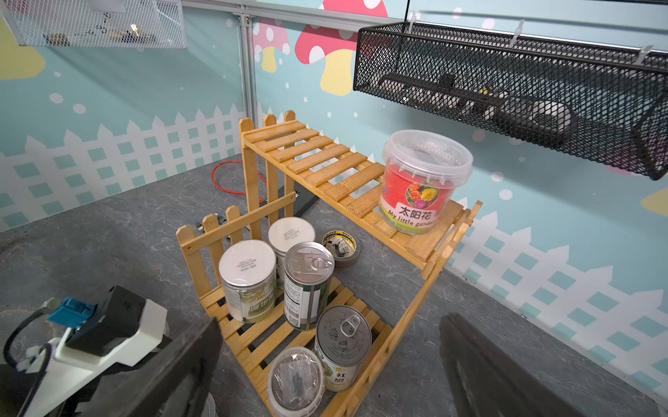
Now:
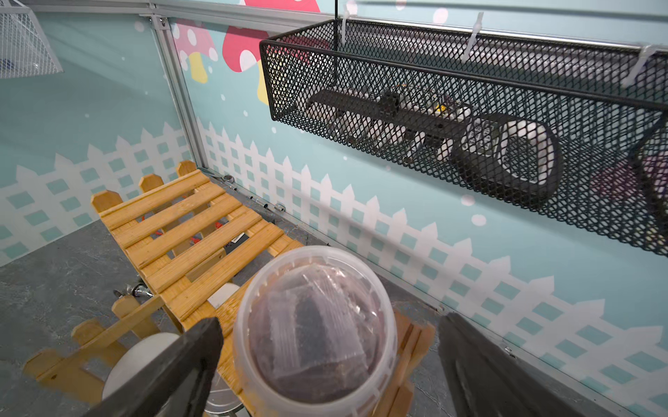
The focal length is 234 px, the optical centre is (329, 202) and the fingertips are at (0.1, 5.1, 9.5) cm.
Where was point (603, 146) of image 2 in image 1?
[611, 124]
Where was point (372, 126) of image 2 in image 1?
[433, 95]
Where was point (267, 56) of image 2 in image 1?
[361, 39]
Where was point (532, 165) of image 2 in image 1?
[554, 123]
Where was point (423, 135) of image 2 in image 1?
[472, 103]
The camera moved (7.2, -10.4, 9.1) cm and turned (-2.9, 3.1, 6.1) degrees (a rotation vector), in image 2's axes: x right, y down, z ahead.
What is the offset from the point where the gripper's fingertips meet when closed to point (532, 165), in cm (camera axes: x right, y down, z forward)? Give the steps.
Same point in image 1: (554, 123)
Lens distortion: small
Without the rotation = (554, 123) rotated by (2.9, -3.1, -6.1) degrees = (525, 91)
Disparity in y = 91 - 165 = -74 px
Pixels from centre = 91 - 202 = -111 px
Depth = (focal length * move down - pixels from centre * move ahead) / disparity = (234 * (-10.4) - (-111) * 9.1) / (-74) = (-2433.6 - (-1010.1)) / (-74) = -1423.5 / (-74) = 19.2 cm
Right of the camera: about 16.8 cm
Down from the camera: about -2.8 cm
From the fingertips = (right, down, depth) - fingertips = (16.8, -2.8, 19.2) - (0.1, 5.1, 9.5) = (16.7, -7.9, 9.7) cm
Would the fingertips close on that exact spot? no
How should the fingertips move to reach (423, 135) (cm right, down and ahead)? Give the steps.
Same point in image 1: (472, 103)
Lens distortion: small, but non-square pixels can throw off triangulation
Estimated depth: about 24.8 cm
Right of the camera: about 10.0 cm
Down from the camera: about -6.6 cm
From the fingertips = (right, down, depth) - fingertips = (10.0, -6.6, 24.8) - (0.1, 5.1, 9.5) = (9.9, -11.7, 15.3) cm
Would the fingertips close on that exact spot? no
